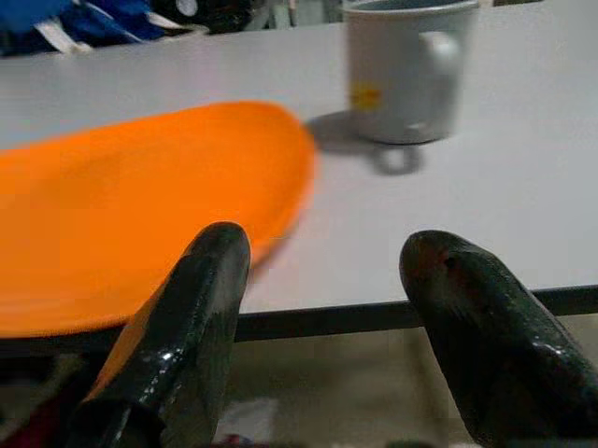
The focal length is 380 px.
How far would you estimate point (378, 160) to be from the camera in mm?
250

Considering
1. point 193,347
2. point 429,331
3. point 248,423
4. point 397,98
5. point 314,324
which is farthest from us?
point 248,423

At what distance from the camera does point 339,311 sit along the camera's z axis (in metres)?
0.160

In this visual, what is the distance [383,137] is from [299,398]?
2.441 ft

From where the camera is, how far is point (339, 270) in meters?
0.171

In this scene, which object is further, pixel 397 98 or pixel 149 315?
pixel 397 98

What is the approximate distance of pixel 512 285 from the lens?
0.067 m

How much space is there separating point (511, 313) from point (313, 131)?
25.0cm

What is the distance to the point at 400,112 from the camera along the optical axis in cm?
24.2

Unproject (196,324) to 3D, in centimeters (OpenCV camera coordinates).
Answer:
(-1.7, 1.7, 6.2)

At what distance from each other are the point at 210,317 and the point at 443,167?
20.4 cm

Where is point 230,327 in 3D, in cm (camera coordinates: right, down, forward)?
(-1.5, 2.3, 8.1)

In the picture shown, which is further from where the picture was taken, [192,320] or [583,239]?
[583,239]

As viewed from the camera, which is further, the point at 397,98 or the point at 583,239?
the point at 397,98

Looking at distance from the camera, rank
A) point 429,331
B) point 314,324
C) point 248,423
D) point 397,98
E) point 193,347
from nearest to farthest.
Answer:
point 193,347 < point 429,331 < point 314,324 < point 397,98 < point 248,423

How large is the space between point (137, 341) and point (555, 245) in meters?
0.179

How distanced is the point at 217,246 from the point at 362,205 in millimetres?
140

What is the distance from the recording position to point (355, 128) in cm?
28.3

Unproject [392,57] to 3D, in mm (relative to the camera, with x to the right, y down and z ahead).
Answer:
(55, -95, 222)

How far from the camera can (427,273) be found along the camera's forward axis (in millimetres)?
86

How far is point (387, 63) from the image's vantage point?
0.225m

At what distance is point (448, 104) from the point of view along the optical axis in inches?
9.86

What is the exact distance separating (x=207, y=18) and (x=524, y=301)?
108.6cm
